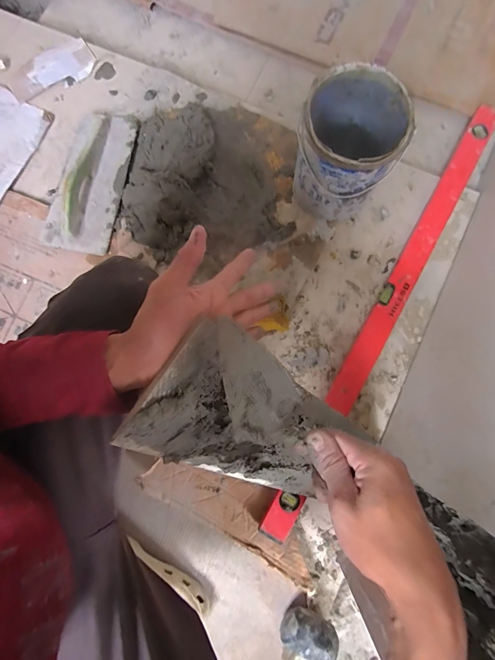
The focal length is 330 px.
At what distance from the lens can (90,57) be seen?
2.525ft

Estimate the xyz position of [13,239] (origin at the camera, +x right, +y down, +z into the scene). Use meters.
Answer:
(-0.503, -0.195, 0.712)

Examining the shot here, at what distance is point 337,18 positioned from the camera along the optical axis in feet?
2.73

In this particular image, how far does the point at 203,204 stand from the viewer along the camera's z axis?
69.8cm

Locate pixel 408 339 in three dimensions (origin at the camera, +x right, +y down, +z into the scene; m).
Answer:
(0.322, 0.019, 0.662)

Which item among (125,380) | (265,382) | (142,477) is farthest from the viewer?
(142,477)

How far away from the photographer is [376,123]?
2.000 ft

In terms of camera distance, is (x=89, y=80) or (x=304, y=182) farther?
(x=89, y=80)

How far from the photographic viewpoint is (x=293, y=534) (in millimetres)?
597

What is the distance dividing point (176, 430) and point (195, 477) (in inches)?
14.08

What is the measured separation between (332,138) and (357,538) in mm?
710

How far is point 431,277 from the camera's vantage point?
0.69m

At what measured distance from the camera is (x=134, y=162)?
28.23 inches

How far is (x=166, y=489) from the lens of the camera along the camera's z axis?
610mm

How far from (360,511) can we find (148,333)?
20.4 cm

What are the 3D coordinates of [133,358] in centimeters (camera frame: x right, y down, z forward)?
(-9.6, 2.4, 27.9)

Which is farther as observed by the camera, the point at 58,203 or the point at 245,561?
the point at 58,203

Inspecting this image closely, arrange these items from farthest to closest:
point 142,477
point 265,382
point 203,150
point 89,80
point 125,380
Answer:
point 89,80 → point 203,150 → point 142,477 → point 265,382 → point 125,380

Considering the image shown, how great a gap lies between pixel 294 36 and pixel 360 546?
1054 mm

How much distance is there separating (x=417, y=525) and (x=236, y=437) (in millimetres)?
149

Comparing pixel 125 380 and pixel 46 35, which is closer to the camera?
pixel 125 380

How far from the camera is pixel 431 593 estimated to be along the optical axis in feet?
0.65

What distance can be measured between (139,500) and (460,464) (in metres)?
0.55
